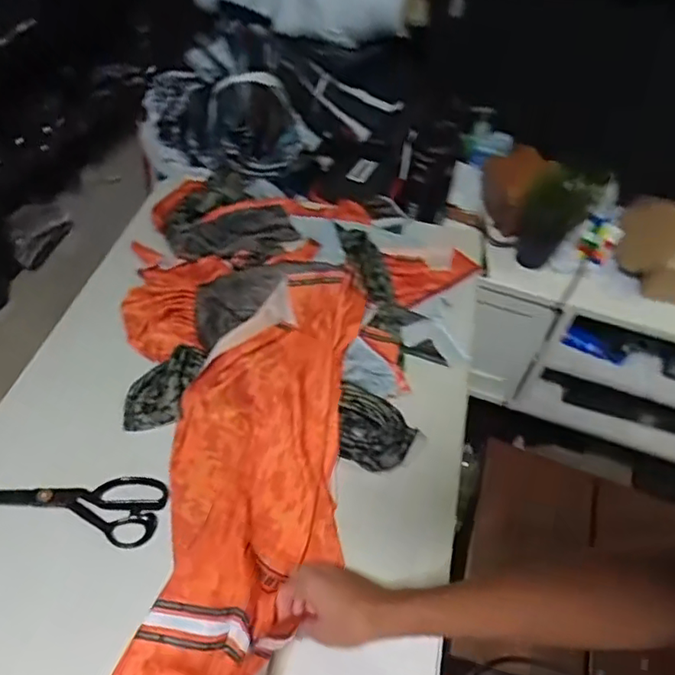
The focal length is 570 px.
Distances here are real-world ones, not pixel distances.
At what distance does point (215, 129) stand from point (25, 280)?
1.16m

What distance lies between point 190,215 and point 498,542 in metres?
0.77

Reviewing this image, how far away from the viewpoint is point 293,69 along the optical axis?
43.32 inches

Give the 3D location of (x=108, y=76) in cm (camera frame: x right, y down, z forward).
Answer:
(-74.2, -83.9, 192.4)

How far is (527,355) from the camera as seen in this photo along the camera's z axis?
47.55 inches

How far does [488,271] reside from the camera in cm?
107.2

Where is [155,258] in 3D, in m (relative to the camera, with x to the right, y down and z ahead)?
(-0.291, -0.124, 0.923)

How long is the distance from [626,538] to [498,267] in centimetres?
52.5

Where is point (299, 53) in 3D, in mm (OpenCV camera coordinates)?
(-73, -534, 1134)

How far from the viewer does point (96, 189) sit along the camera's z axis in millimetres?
1953

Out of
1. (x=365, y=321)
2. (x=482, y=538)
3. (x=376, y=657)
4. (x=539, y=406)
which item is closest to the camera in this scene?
(x=376, y=657)

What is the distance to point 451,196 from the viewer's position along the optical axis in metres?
1.21

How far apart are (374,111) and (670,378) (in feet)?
2.58

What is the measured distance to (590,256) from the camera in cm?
110.6

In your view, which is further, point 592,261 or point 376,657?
point 592,261

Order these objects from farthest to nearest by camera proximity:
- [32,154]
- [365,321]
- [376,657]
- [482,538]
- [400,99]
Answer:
1. [32,154]
2. [400,99]
3. [482,538]
4. [365,321]
5. [376,657]

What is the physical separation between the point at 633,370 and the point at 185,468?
0.93 metres

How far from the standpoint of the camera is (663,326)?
1.06 m

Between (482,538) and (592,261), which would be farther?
(592,261)

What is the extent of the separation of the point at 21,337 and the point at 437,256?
5.170 feet

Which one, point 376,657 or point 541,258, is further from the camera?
point 541,258

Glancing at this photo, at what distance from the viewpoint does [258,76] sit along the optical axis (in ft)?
3.50

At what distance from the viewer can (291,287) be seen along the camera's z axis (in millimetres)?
785
